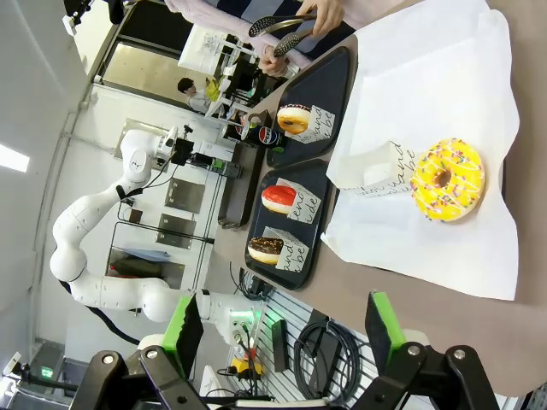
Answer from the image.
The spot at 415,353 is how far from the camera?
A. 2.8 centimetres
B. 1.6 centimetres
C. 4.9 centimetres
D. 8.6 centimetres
D
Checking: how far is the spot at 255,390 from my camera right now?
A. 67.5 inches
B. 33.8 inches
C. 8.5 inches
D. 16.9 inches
B
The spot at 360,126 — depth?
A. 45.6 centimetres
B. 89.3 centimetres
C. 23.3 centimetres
A
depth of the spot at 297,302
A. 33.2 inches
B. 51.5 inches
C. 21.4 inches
A
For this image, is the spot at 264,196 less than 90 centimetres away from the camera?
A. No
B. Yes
B
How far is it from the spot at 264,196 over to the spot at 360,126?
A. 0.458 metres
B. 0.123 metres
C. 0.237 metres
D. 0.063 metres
C
